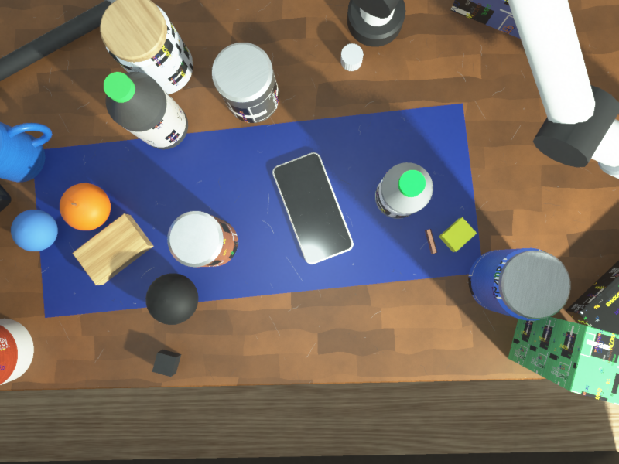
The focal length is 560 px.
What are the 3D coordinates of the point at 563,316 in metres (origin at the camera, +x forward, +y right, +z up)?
(0.759, 0.344, -0.115)

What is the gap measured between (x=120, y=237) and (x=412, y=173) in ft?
1.30

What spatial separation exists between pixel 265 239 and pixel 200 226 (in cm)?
13.8

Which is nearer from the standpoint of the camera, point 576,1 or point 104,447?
point 576,1

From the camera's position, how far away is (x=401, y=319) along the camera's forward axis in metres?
0.77

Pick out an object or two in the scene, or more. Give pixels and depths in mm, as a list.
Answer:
- bottle (404, 190): 640 mm
- box (569, 356): 586 mm
- block (457, 234): 746 mm

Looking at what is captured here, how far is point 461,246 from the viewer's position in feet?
2.45

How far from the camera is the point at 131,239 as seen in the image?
753 mm

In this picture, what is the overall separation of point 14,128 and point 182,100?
21.8 centimetres

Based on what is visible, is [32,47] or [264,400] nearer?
[32,47]

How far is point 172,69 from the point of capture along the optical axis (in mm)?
722

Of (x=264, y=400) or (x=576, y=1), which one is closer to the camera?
(x=576, y=1)

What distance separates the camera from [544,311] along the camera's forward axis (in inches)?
24.51

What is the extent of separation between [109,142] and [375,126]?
0.37m

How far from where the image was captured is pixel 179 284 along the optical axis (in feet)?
2.35

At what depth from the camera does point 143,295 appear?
77.6 cm

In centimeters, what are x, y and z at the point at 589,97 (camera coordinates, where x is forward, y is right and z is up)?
(54.5, 27.2, 13.1)

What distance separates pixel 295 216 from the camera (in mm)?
768
